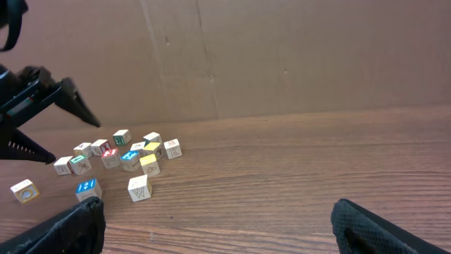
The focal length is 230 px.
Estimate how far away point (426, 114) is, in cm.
50.0
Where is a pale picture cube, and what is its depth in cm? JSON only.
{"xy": [88, 188], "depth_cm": 39.5}
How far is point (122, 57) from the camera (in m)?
0.64
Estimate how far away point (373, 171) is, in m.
0.36
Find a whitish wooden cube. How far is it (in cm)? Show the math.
Location: (139, 187)
Opposite edges: (137, 177), (142, 199)
Span in the image = √((142 − 137)² + (199 − 177)²) = 23 px
Real span ≈ 3.8 cm
Depth = focal length × real span ÷ span in the image = 230 × 3.8 ÷ 23 = 38.0 cm
